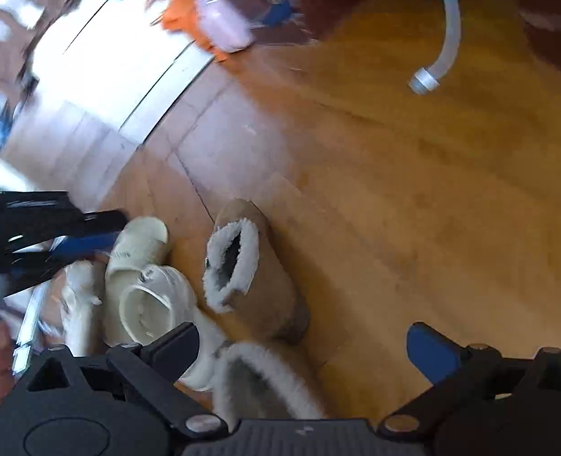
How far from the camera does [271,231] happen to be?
44.8 centimetres

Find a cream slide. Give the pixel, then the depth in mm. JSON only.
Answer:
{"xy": [139, 241], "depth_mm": 615}

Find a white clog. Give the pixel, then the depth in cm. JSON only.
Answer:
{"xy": [152, 309], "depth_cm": 44.2}

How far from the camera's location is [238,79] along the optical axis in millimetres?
929

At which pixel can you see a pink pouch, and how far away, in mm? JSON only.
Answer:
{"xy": [220, 20], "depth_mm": 946}

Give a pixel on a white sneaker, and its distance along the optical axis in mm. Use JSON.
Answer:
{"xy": [80, 300], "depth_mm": 505}

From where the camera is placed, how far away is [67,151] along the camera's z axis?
1.29 m

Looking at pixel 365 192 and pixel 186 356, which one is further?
pixel 365 192

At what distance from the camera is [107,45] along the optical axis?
112.0cm

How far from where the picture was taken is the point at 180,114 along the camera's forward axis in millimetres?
1199

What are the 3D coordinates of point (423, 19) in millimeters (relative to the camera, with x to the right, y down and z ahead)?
(241, -368, 462)

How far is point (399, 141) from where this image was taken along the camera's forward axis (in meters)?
0.37

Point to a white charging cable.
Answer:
(452,26)

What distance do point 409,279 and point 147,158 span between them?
117.1 cm

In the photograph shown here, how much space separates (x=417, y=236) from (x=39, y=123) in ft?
5.22

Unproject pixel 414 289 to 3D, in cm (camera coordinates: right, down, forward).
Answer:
(11.6, 5.3, 27.1)

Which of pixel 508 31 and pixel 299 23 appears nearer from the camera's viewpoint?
pixel 508 31

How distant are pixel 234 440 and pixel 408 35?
593mm

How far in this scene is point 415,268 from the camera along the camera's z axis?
11.04 inches

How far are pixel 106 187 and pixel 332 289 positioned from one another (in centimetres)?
145.8

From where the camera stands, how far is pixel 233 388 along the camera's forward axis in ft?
0.85

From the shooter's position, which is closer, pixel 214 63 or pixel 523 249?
pixel 523 249
